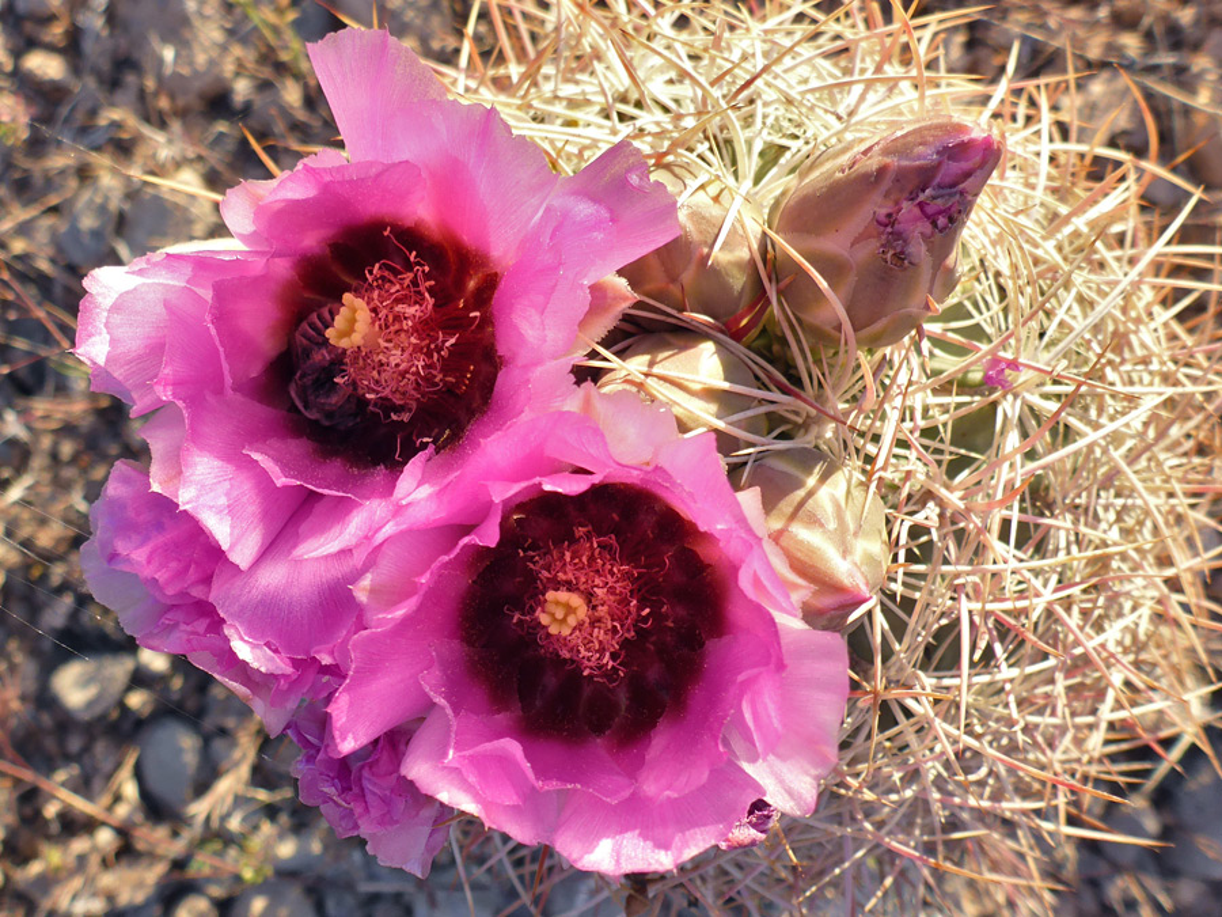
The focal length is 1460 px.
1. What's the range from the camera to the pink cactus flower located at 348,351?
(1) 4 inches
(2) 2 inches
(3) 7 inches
3
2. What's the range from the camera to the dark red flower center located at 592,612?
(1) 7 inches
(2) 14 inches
1
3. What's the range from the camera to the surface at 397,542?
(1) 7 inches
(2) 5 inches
1
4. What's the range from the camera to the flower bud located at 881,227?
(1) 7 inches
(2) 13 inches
1
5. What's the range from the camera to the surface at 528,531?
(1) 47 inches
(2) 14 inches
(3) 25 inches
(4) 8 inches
4
